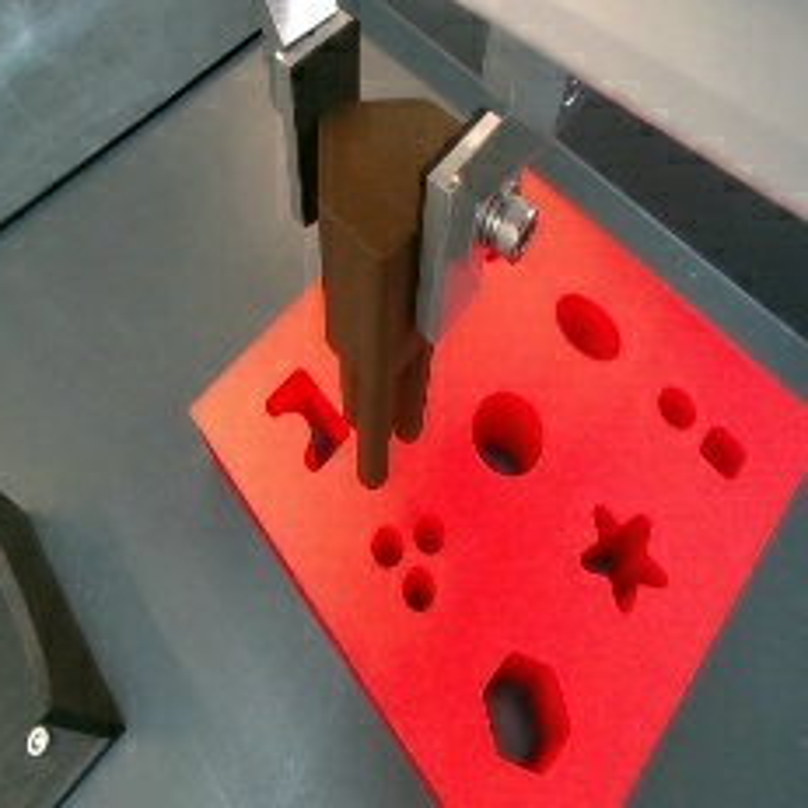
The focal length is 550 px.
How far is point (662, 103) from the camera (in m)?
0.066
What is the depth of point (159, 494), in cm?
32.3
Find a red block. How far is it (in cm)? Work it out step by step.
Location: (599, 473)
Endpoints: (346, 662), (695, 313)
Size in pixels = sqrt((695 - 346)^2 + (662 - 313)^2) = 494 px
Actual size ≈ 23.0 cm
Depth = focal length * actual size / size in pixels = 550 * 23.0 / 494 = 25.6 cm
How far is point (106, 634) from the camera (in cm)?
29.3
